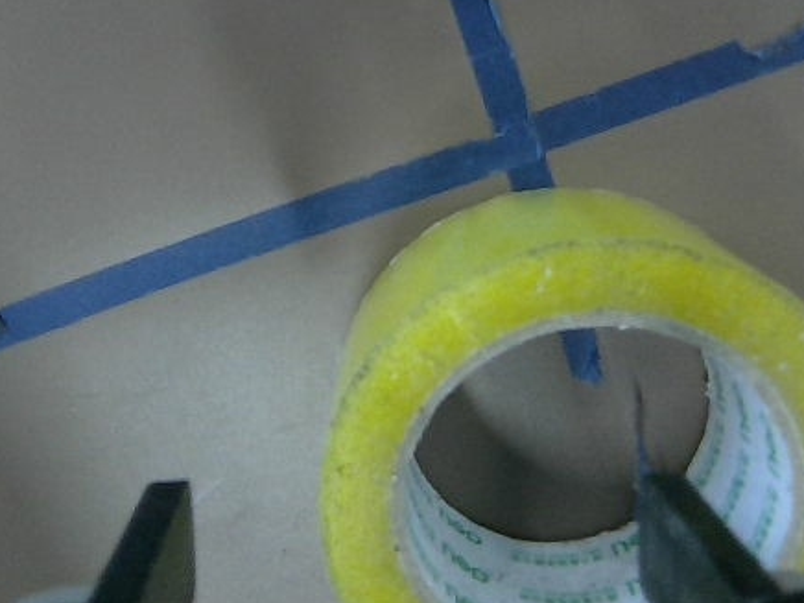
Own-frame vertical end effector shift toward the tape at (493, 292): up
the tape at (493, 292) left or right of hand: right
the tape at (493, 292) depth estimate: 16.1 centimetres
